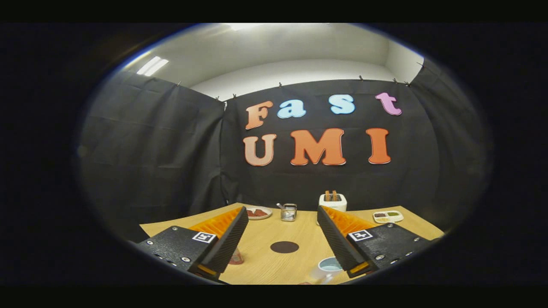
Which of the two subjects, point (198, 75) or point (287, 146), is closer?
point (287, 146)

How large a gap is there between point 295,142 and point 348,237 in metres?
0.956

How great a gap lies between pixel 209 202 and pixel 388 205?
1.438 meters

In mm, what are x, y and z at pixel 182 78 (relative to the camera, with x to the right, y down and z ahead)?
(-1824, -1805, 1755)

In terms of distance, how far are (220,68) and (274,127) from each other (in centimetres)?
180.6

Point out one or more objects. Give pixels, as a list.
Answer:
- pale round cup (329, 265)

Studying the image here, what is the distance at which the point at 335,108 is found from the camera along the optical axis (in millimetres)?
898

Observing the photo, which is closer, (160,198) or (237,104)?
(160,198)

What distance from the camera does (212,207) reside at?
1134mm

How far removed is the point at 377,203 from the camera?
0.712m

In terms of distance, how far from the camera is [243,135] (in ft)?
4.005

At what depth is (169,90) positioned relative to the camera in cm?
87.8

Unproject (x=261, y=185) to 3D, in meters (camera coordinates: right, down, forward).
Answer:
(-0.120, 0.229, 1.089)

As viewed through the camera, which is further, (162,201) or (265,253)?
(162,201)

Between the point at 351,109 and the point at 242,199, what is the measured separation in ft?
4.001

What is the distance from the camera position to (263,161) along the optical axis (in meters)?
1.103

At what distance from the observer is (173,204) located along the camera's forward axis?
90.5cm

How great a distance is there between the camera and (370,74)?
1089 mm
